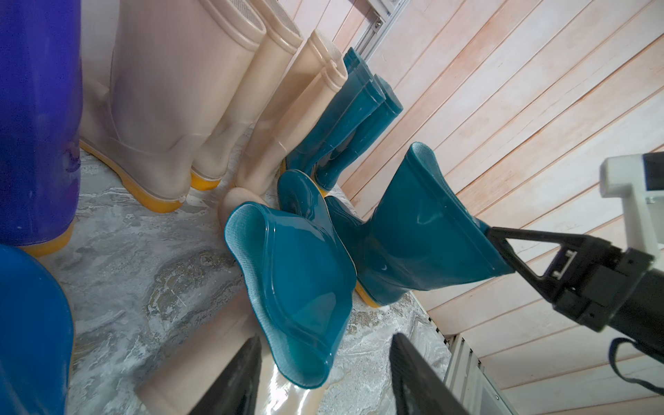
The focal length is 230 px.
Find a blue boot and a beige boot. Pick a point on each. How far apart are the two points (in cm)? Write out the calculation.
Blue boot: at (427, 232), depth: about 28.1 cm
Beige boot: at (185, 45), depth: about 19.7 cm
Gap in the image plane: about 28.8 cm
Depth gap = 28.1 - 19.7 = 8.4 cm
Distance = sqrt(gap in the image plane^2 + depth gap^2) = sqrt(28.8^2 + 8.4^2) = 30.0 cm
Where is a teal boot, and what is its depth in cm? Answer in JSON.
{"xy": [344, 154], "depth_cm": 50.8}
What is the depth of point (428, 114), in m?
0.592
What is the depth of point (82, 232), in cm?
26.0
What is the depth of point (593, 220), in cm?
45.1
